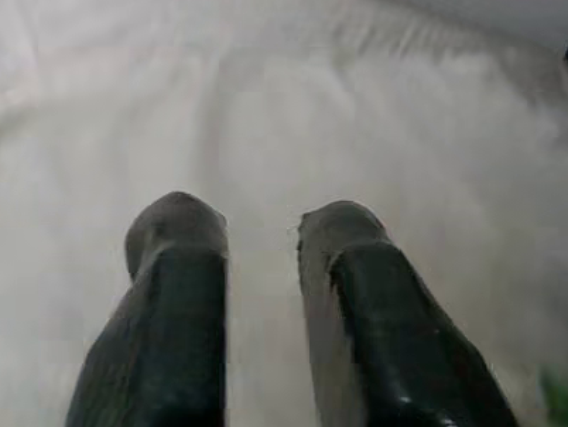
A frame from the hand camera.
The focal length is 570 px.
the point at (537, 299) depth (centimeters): 27
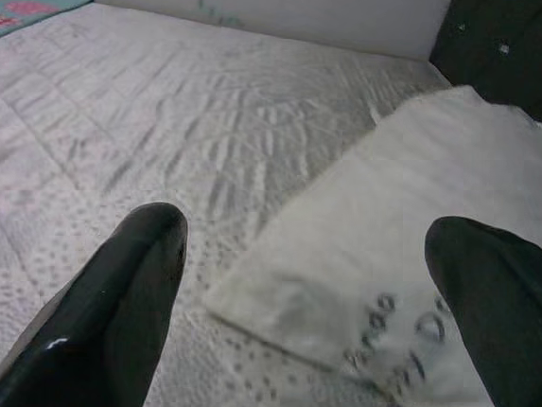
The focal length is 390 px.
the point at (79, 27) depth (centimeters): 108
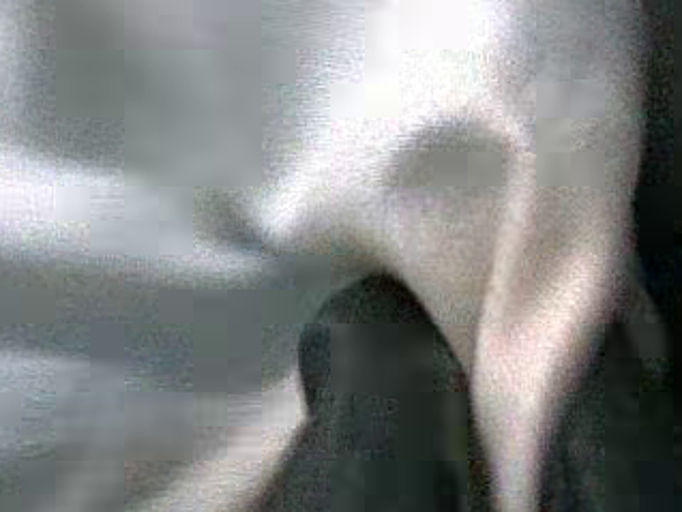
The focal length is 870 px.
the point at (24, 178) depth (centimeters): 10
